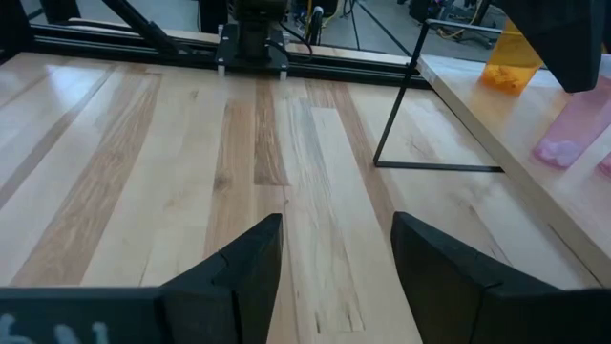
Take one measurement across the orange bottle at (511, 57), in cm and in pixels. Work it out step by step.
Physical size ≈ 3.9 cm
Opposite edges: (494, 50), (537, 70)
Size in pixels = √((537 - 494)² + (70 - 50)²) = 47 px
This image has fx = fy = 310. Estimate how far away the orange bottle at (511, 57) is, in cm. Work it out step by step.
Distance from the camera = focal length × physical size / size in pixels = 310 × 3.9 / 47 = 25.7 cm
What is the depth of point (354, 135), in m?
0.46
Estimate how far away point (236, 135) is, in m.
0.41
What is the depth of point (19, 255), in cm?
24.3
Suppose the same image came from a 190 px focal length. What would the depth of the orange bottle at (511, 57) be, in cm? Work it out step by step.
Distance from the camera = focal length × physical size / size in pixels = 190 × 3.9 / 47 = 15.8 cm
